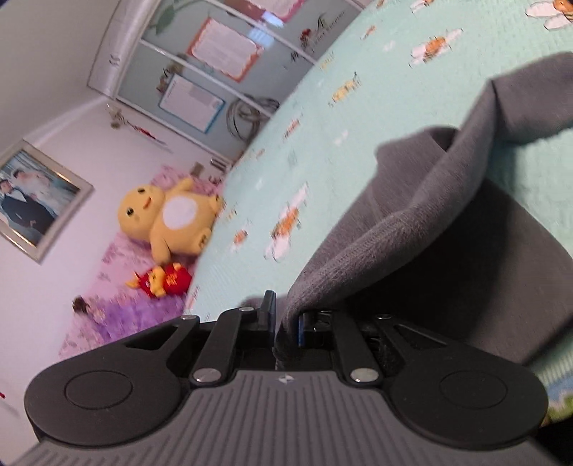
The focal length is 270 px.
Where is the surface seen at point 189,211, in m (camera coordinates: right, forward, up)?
(-0.546, 1.416, 0.127)

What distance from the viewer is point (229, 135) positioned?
251.3 cm

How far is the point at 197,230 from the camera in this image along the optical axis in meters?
1.391

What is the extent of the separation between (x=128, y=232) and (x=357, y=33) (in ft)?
5.118

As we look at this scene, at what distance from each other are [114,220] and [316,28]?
2178mm

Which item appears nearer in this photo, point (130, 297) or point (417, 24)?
point (417, 24)

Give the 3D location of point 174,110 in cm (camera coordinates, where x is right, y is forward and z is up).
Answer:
(-113.3, 231.1, 123.6)

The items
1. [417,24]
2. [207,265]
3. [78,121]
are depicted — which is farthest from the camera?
[78,121]

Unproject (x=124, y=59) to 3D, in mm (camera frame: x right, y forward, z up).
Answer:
(-1616, 1844, 1721)

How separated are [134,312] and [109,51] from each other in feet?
8.315

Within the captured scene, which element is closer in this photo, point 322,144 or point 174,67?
point 322,144

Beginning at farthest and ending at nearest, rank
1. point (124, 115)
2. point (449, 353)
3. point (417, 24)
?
point (124, 115) > point (417, 24) > point (449, 353)

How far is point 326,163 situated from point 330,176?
0.217ft

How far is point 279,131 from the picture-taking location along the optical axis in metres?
1.176

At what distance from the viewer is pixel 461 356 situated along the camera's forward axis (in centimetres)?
5.8

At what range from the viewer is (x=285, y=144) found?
0.951m

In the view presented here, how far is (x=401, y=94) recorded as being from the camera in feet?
1.423

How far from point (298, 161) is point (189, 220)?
0.863 meters

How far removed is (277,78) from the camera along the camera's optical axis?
6.940 ft

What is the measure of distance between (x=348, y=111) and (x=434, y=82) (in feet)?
0.918

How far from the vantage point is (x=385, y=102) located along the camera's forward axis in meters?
0.474

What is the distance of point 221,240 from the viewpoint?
1101 millimetres

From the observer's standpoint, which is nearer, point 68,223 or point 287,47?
point 68,223
